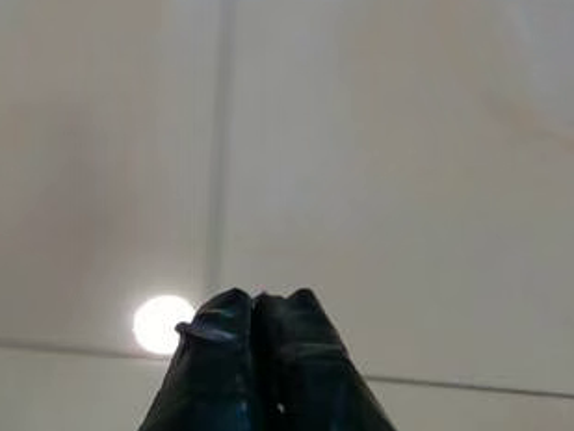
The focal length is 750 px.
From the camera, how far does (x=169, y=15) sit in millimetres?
941

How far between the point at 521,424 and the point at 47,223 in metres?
0.562

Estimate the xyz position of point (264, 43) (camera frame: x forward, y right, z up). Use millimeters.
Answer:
(959, -31, 216)

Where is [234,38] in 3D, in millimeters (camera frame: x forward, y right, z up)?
(952, -68, 223)

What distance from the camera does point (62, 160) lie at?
838mm

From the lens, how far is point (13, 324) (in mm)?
773

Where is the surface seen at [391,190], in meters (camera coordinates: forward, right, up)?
(0.918, 0.119, 0.029)

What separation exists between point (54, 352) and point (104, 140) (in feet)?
0.823

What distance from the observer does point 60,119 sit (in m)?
0.854

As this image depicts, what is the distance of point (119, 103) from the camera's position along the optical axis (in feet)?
2.885

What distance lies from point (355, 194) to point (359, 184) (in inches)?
0.55

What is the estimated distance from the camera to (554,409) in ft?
2.861

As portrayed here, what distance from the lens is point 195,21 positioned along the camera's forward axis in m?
0.947

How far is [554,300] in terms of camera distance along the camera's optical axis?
0.916m

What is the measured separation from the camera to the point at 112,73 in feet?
2.924

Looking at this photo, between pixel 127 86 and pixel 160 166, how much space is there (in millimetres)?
111

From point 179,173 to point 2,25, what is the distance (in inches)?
11.28
